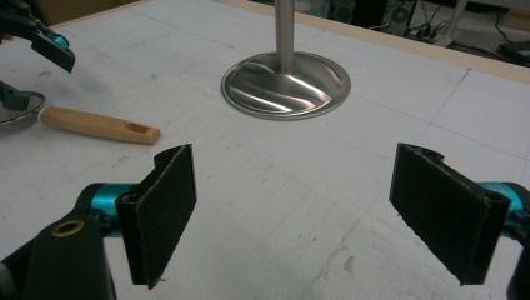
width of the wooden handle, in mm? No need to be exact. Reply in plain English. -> The physical width of the wooden handle comes out to 19mm.
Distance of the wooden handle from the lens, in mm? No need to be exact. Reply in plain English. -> The estimated depth of the wooden handle from the camera is 253mm.
